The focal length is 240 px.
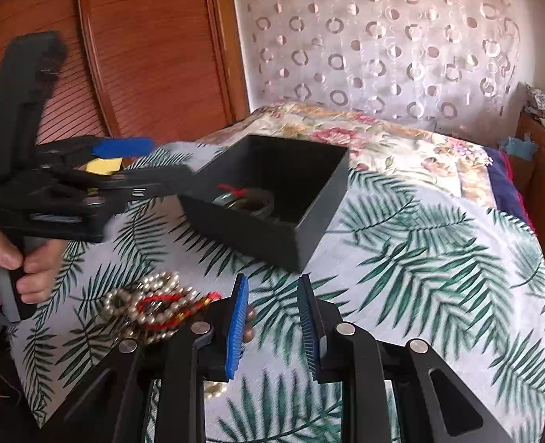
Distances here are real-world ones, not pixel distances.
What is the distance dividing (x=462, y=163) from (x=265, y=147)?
99.9 centimetres

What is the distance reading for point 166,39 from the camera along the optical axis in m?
0.77

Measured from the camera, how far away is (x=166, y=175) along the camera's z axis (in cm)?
12.5

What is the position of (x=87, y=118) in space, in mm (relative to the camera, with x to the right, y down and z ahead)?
(-691, -384, 644)

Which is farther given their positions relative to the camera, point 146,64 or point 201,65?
point 201,65

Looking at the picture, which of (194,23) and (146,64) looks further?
(194,23)

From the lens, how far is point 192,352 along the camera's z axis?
0.06 metres

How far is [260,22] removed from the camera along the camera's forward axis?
5.210 ft

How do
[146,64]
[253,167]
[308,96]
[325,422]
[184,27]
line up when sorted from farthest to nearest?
1. [308,96]
2. [184,27]
3. [146,64]
4. [253,167]
5. [325,422]

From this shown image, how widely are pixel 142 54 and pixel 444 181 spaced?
4.224ft

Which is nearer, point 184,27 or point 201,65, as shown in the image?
point 184,27

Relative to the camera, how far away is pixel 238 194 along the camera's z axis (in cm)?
26.8

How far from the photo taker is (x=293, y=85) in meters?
1.91

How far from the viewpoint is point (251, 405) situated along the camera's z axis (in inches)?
4.80

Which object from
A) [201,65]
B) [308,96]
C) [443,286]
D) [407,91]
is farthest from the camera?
[308,96]

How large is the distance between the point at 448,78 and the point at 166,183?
2.02m

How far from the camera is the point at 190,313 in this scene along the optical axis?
15.5 cm

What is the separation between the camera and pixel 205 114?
45.70 inches

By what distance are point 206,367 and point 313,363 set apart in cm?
3.6

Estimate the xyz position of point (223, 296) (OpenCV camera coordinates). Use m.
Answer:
(-0.039, 0.061, 0.187)

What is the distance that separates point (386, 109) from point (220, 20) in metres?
1.40

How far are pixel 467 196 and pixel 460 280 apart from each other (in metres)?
0.71

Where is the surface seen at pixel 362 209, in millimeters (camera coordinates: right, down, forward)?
(95, -13, 243)
